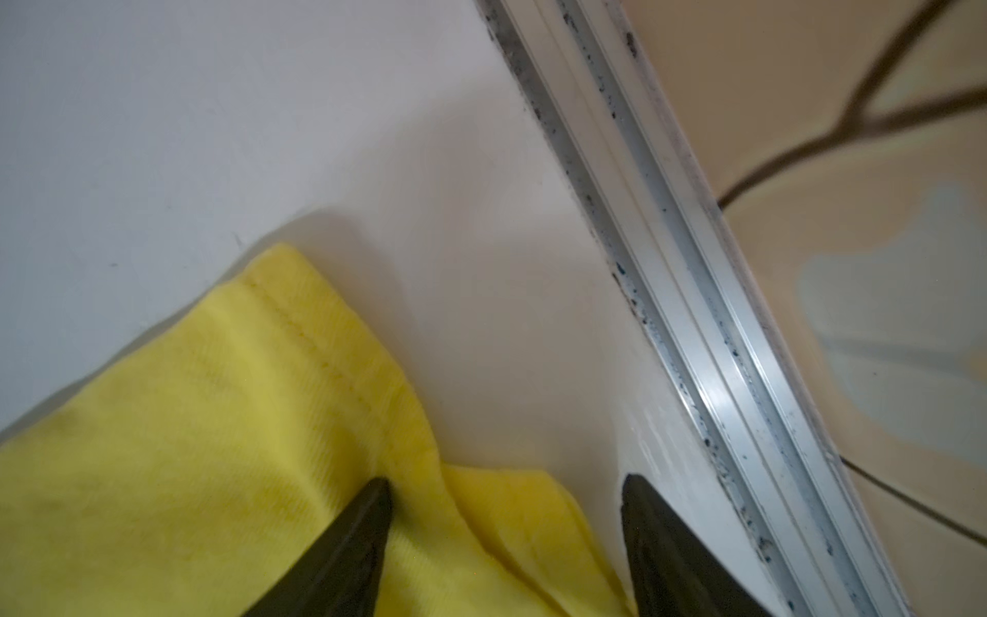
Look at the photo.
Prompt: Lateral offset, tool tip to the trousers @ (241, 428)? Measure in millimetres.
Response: Left: 71 mm

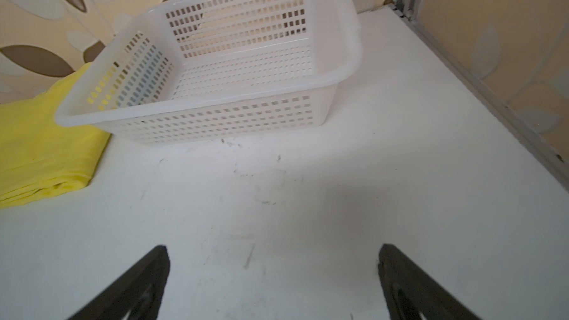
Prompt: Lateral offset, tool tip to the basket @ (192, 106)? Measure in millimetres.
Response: Left: 81 mm

